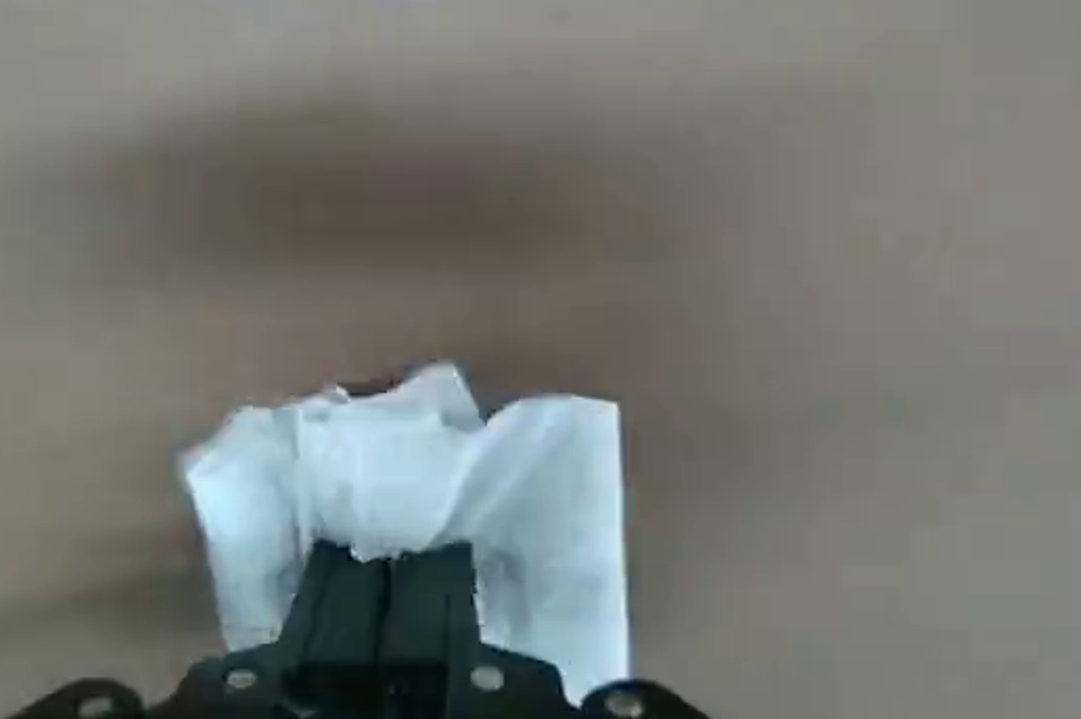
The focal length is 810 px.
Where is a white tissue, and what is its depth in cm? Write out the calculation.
Location: (553, 525)
Edge pixels: (187, 483), (622, 549)
Size in pixels = √((622 − 187)² + (549 − 483)²) = 440 px
True size ≈ 8.8 cm
Depth = focal length × true size / size in pixels = 810 × 8.8 / 440 = 16.2 cm
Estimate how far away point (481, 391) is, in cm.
15.9
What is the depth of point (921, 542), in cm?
17.4
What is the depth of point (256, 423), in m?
0.156
